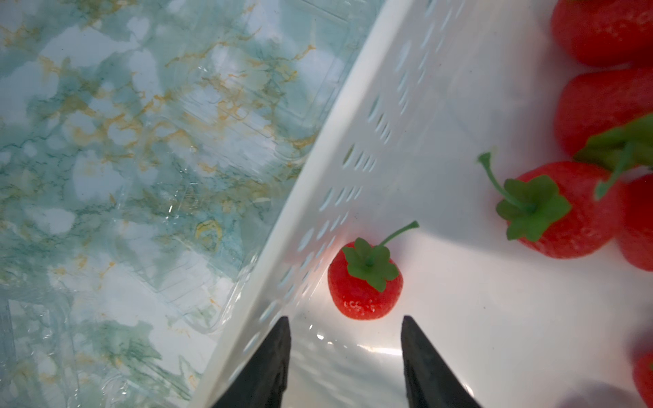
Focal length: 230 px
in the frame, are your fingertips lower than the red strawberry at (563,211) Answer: yes
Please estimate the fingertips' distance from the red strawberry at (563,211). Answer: 3.9 inches
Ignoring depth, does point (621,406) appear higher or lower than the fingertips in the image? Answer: lower
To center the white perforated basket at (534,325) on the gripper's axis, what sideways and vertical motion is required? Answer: right: 4.1 inches / down: 0.9 inches
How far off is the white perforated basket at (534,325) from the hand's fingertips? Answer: 4.3 inches
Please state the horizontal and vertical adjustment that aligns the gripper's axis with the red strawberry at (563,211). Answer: right: 3.4 inches / up: 1.7 inches
